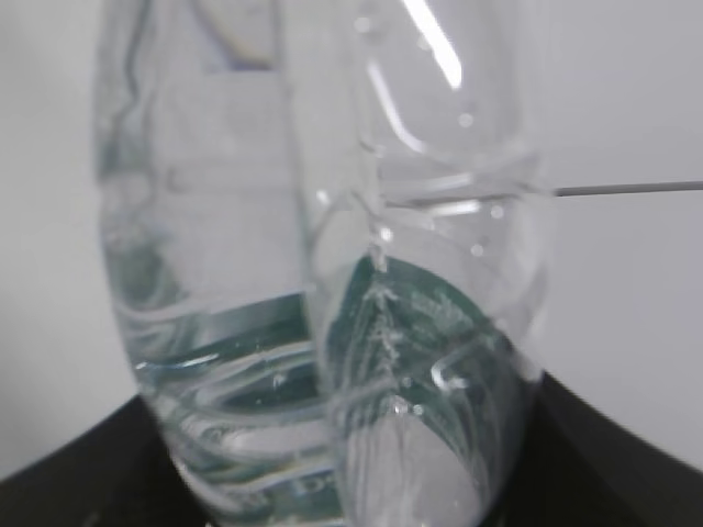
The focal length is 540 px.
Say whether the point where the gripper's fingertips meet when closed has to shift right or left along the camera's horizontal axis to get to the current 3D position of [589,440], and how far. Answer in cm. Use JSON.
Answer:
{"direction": "right", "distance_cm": 3.4}

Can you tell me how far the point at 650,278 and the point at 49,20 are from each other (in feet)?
1.099

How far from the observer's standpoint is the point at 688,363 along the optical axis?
0.285 metres

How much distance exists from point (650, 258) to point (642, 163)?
51mm

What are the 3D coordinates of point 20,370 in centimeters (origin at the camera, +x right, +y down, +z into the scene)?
(-14.0, 5.3, 22.9)

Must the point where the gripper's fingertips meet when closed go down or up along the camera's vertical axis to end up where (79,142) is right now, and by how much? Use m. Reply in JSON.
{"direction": "up", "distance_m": 0.079}

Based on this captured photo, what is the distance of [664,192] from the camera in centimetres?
28.6

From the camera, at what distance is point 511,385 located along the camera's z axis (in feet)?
0.300

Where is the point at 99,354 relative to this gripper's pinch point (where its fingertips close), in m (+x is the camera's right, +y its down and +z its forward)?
(-0.134, 0.033, 0.167)

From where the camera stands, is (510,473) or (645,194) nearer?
(510,473)

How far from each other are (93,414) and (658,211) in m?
0.310

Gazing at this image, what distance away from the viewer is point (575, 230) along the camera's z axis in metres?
0.295

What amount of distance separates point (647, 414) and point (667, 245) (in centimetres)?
9.0

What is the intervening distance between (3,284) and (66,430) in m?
0.078

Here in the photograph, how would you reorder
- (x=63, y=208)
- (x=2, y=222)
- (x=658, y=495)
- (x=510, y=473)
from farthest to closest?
1. (x=63, y=208)
2. (x=2, y=222)
3. (x=510, y=473)
4. (x=658, y=495)

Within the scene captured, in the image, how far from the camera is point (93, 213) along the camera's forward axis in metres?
0.292

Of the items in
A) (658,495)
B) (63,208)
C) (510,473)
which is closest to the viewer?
(658,495)

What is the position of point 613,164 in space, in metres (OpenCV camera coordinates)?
(0.140, -0.043, 0.293)

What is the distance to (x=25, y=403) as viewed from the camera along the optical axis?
0.753 ft

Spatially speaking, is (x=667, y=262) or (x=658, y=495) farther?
(x=667, y=262)

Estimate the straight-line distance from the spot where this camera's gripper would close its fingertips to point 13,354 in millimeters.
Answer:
176

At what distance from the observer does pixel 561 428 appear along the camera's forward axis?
79mm

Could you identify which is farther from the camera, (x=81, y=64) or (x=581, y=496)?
(x=81, y=64)

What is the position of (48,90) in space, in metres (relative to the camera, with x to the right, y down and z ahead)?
(-0.150, -0.075, 0.267)

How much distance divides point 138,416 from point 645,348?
27.7 centimetres

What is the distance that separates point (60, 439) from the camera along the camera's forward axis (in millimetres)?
250

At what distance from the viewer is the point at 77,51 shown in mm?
294
